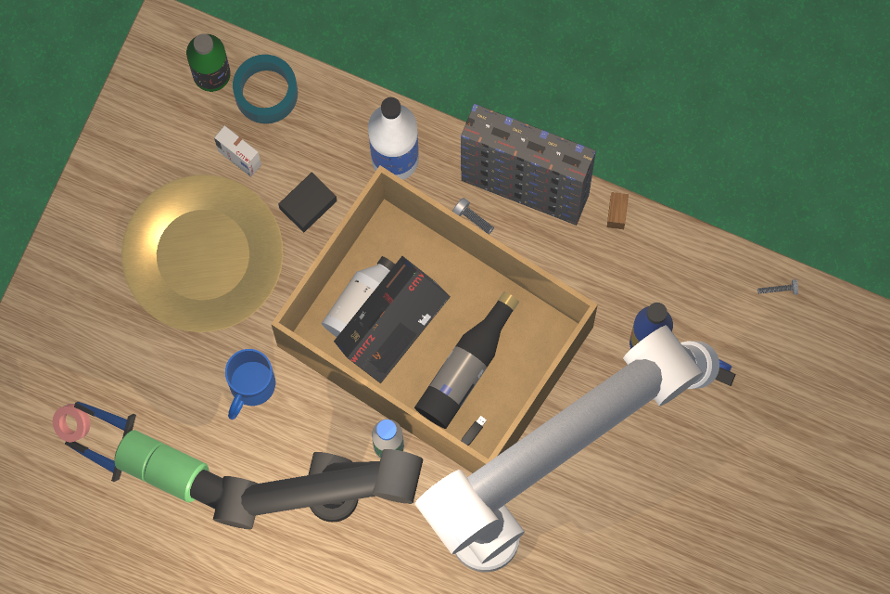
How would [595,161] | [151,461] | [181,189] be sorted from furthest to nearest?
[595,161]
[181,189]
[151,461]

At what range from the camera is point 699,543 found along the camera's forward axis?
489.0cm

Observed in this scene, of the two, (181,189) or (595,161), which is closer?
(181,189)

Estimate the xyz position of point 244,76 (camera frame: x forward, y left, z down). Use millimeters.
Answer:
(5022, 321, -352)

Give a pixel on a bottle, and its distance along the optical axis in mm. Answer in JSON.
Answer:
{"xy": [394, 138], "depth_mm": 4813}

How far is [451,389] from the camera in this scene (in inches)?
192.19

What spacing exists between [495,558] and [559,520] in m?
0.12

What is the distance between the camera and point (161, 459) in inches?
184.47

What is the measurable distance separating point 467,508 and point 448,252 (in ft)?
2.37

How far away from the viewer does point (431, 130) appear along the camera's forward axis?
5.04m

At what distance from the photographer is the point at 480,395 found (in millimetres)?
4940

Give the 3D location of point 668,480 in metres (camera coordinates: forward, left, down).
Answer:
(4.912, -0.350, 0.286)

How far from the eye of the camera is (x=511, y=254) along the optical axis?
15.803 feet

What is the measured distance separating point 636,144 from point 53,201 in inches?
48.99

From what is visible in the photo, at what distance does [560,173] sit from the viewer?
4.74 m

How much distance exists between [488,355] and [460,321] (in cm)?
9.2

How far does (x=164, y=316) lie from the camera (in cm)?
495.9

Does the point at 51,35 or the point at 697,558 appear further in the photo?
the point at 51,35
